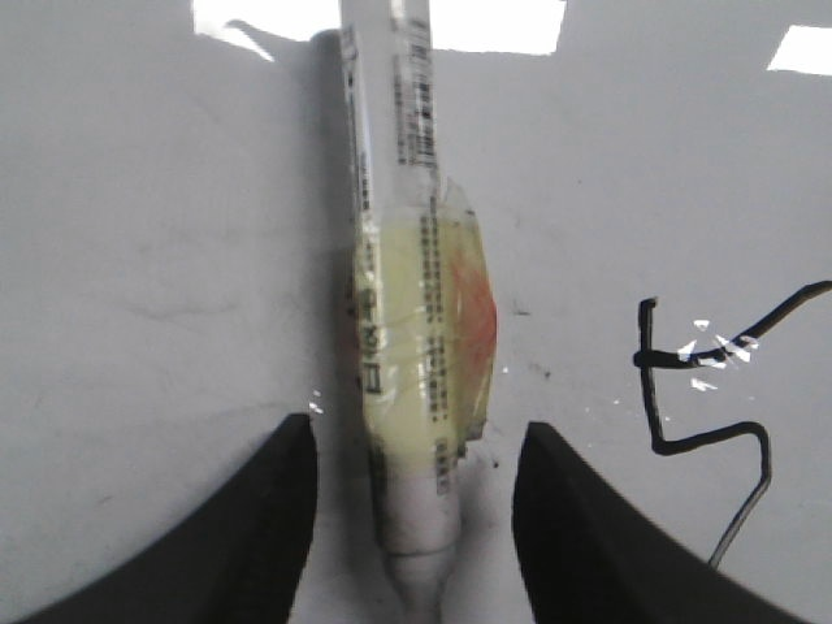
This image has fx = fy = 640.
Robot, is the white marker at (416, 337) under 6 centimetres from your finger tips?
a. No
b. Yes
b
